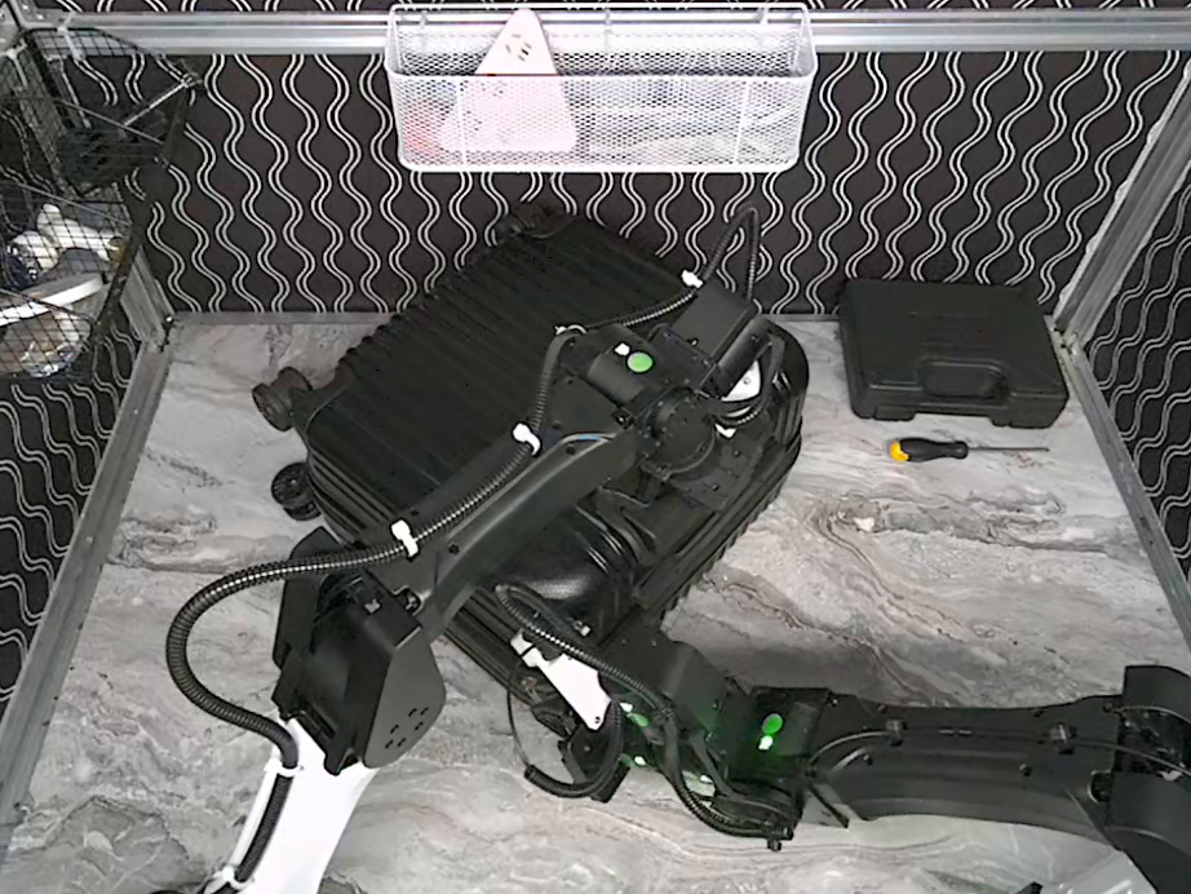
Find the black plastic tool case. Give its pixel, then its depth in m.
(970, 350), 1.126 m
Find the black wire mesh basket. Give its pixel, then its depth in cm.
(12, 251), 85.5 cm
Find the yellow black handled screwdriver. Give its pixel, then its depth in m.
(904, 448), 1.077 m
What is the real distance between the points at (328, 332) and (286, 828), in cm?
73.5
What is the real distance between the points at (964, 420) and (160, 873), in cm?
94.4
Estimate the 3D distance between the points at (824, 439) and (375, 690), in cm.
73.1
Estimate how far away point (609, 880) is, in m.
0.816
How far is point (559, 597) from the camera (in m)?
0.764
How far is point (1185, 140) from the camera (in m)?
1.028
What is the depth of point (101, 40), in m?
0.932
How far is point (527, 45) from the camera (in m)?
0.899
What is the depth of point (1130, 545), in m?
1.018
